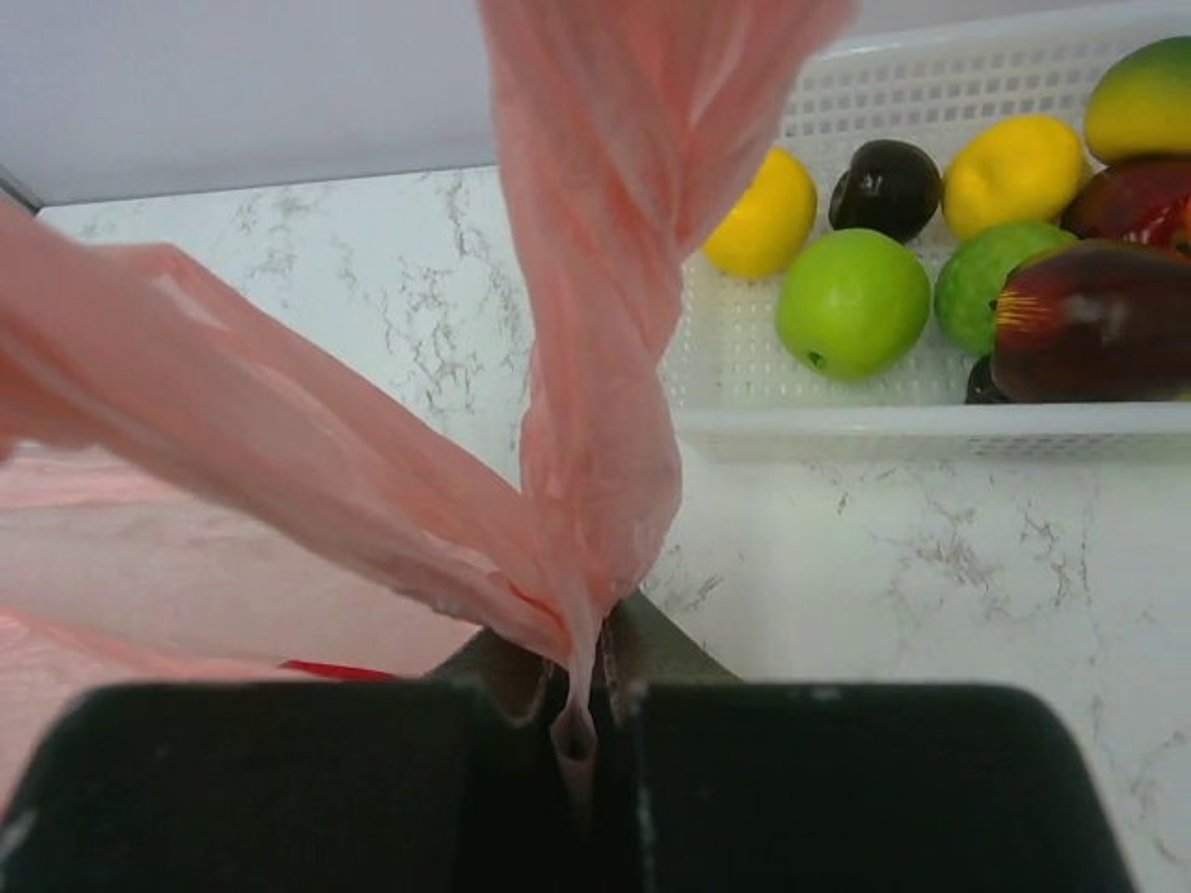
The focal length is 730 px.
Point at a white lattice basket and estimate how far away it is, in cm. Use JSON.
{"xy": [927, 88], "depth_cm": 43.1}
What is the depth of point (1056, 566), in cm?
36.1
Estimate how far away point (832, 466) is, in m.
0.41
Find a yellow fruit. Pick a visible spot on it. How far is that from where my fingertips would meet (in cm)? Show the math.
Where the fingertips would meet: at (582, 549), depth ≈ 14.9 cm
Yellow fruit: at (754, 242), depth ≈ 43.6 cm
Forward = object depth - fingertip depth = 43.6 - 14.9 = 28.7 cm
Right of the fingertips ≈ 9.9 cm
Down from the fingertips ≈ -14.4 cm
Distance = sqrt(forward^2 + right^2 + down^2) = sqrt(28.7^2 + 9.9^2 + (-14.4)^2) = 33.6 cm
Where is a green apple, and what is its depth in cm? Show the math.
Position in the image: (853, 307)
Opposite edges: (818, 372), (886, 237)
Span in pixels = sqrt((886 - 818)^2 + (372 - 237)^2) = 151 px
True span ≈ 7.7 cm
Depth = focal length * true span / span in pixels = 730 * 7.7 / 151 = 37.2 cm
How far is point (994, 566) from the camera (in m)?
0.37
